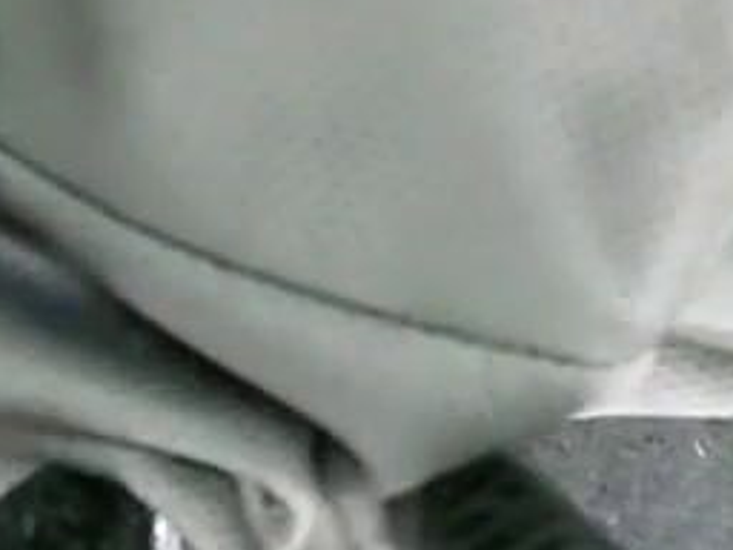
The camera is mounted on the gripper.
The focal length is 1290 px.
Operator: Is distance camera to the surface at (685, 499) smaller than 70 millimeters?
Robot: no
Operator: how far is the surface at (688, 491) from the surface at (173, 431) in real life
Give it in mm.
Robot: 66
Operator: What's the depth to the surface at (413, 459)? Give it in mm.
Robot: 122
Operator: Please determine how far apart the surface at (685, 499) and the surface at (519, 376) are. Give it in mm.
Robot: 45
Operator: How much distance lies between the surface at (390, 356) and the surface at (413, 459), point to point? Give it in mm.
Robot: 10
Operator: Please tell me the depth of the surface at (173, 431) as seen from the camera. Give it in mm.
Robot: 121
